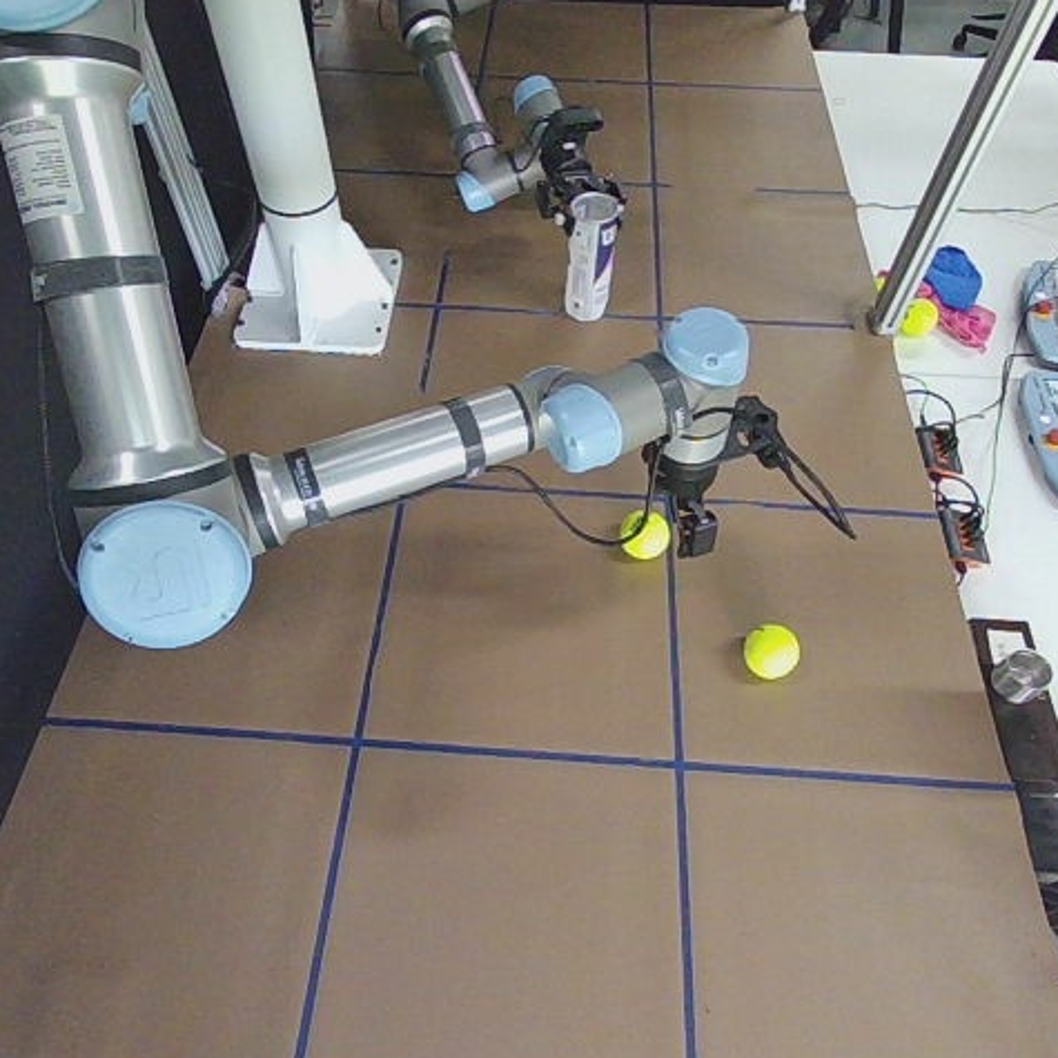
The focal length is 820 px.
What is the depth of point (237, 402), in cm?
134.8
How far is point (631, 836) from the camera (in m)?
0.958
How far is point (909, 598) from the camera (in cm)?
113.7
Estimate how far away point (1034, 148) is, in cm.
196.4
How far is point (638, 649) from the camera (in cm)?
109.4
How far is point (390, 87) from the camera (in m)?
1.906
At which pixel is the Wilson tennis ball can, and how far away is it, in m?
(595, 214), 1.345 m
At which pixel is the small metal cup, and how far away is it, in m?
(1025, 676), 1.081 m
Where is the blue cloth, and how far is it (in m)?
(956, 279), 1.648 m
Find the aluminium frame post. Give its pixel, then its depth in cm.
(1027, 30), 102.0 cm
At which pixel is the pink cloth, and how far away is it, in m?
(974, 326), 1.577 m
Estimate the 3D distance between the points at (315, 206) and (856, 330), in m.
0.936
